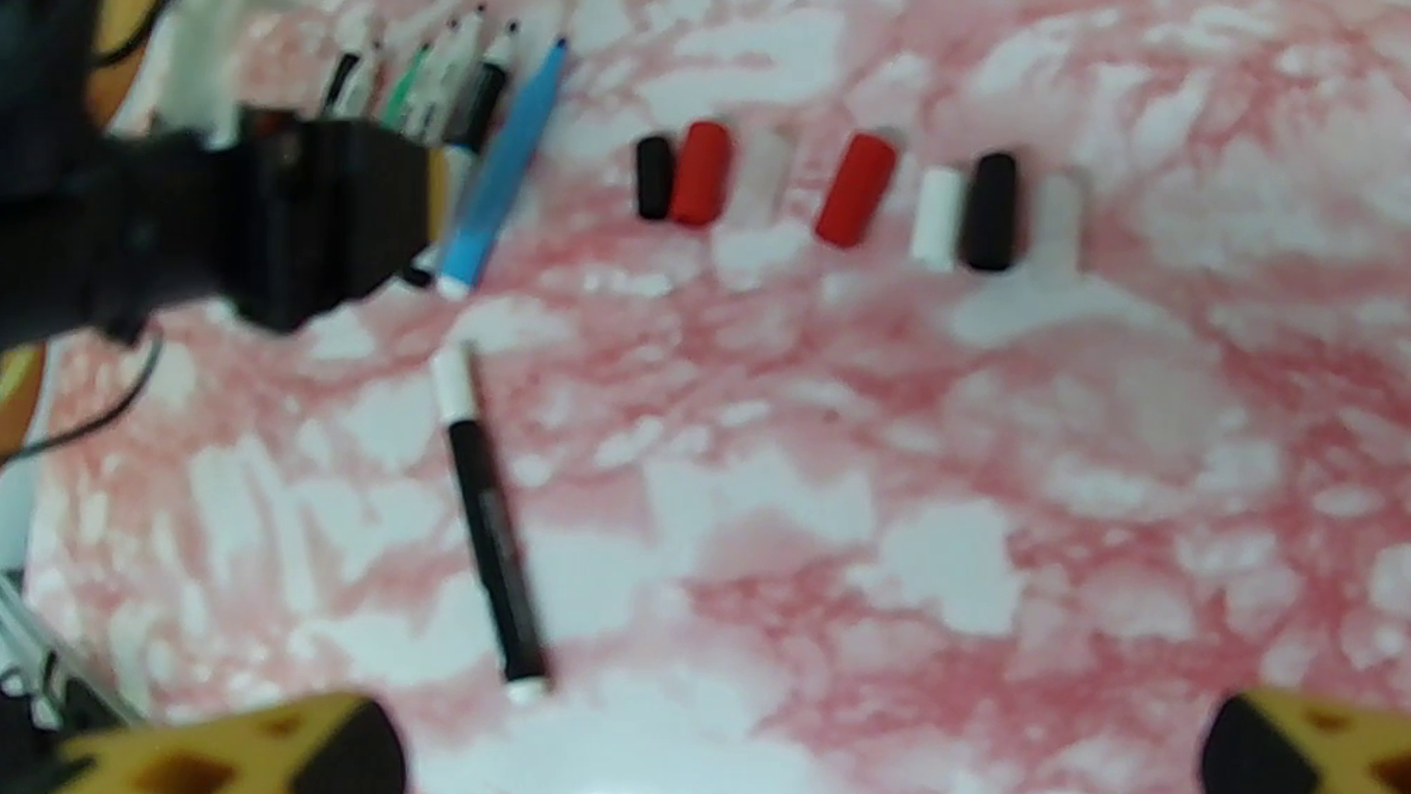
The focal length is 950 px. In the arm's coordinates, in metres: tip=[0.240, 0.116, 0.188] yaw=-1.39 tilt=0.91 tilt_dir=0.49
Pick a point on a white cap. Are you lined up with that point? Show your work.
White cap: at (456, 398)
Going straight down, the gripper lands at: (1047, 694)
Error right in the picture ≈ -0.216 m
Error up in the picture ≈ 0.111 m
Picture right, in the arm's axes = (cos(yaw), sin(yaw)) = (cos(-1.39), sin(-1.39)) = (0.180, -0.984)
Picture up, in the arm's axes = (-sin(yaw), cos(yaw)) = (0.984, 0.180)
Move = error right × picture right + error up × picture up = -0.216 × (0.180, -0.984) + 0.111 × (0.984, 0.180) = (0.070, 0.233) m
Goal = tip + move = (0.240, 0.116) + (0.070, 0.233) = (0.310, 0.349) m
Distance to move = √(0.070² + 0.233²) = 0.243 m
Lined up (within 0.02 m)? 0.243 ≥ 0.02, so no
